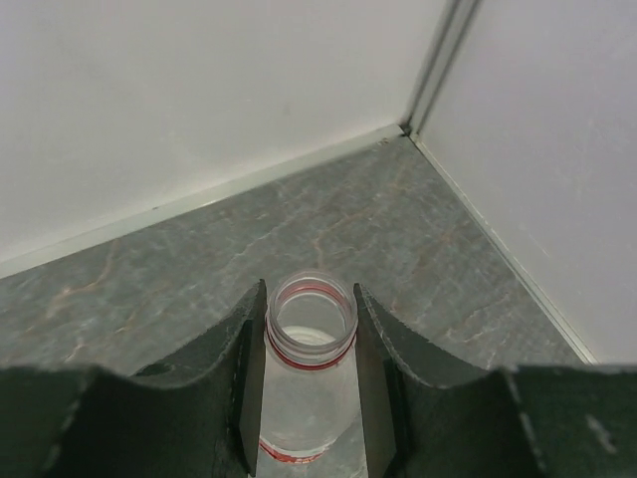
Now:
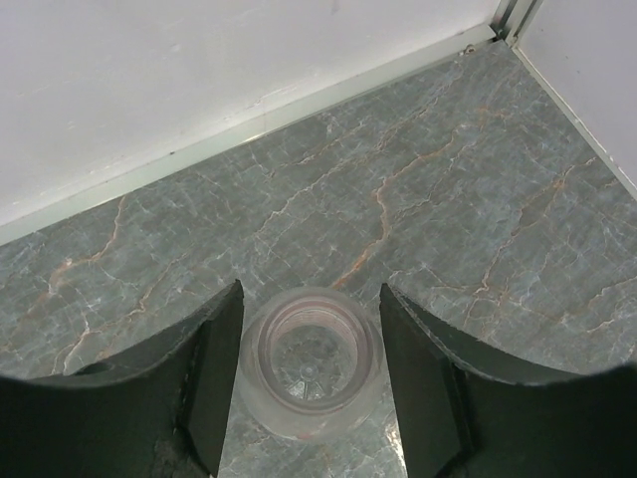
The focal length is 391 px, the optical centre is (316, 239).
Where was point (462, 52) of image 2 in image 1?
[379, 143]
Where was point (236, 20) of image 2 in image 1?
[216, 117]
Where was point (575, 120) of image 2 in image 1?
[461, 194]
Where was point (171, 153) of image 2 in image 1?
[154, 208]
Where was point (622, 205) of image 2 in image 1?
[487, 253]
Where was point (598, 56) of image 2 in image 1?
[467, 152]
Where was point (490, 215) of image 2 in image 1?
[397, 259]
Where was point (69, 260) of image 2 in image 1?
[66, 289]
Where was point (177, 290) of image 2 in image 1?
[157, 312]
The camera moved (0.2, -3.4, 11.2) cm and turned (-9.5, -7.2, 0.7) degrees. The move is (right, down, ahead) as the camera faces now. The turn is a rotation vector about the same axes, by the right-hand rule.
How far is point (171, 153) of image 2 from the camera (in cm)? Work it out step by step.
Match in image 1: (154, 208)
Lens distortion: small
With the camera's turn undone = (154, 208) rotated by (9.5, 7.2, -0.7) degrees = (205, 146)
Disparity in x = 205 − 171 = 34 px
Pixels from centre = 205 − 316 = -111 px
Depth = (focal length × move right − pixels from centre × move ahead) / disparity = (391 × 0.2 − (-111) × 11.2) / 34 = (78.2 − (-1243.2)) / 34 = 1321.4 / 34 = 38.9 cm
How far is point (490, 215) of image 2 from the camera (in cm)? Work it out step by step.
Match in image 1: (397, 259)
Lens distortion: small
With the camera's turn undone = (397, 259) rotated by (9.5, 7.2, -0.7) degrees = (450, 192)
Disparity in x = 450 − 490 = -40 px
Pixels from centre = 450 − 316 = 134 px
Depth = (focal length × move right − pixels from centre × move ahead) / disparity = (391 × 0.2 − 134 × 11.2) / (-40) = (78.2 − 1500.8) / (-40) = -1422.6 / (-40) = 35.6 cm
